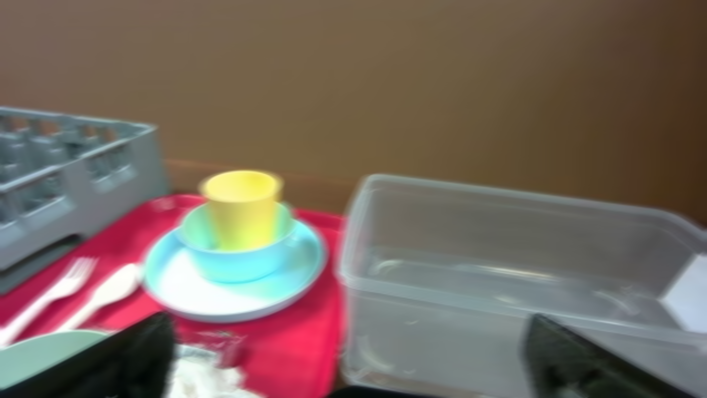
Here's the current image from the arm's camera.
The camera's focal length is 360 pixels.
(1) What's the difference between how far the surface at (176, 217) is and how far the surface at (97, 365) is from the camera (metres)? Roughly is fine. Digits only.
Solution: 0.41
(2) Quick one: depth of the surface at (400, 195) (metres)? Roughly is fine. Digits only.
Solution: 0.39
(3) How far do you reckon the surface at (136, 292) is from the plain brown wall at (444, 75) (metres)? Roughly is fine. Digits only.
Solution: 0.48
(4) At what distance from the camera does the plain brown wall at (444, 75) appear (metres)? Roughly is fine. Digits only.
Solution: 0.53
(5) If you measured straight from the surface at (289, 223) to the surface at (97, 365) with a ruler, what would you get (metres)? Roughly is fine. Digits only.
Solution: 0.32
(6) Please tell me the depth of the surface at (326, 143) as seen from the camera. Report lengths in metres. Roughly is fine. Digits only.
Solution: 0.61
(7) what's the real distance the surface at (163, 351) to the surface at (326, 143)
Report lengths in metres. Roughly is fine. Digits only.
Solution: 0.53
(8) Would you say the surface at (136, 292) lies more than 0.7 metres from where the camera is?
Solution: No.
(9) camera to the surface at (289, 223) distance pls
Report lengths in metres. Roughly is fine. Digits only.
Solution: 0.39
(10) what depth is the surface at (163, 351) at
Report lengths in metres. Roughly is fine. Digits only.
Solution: 0.09
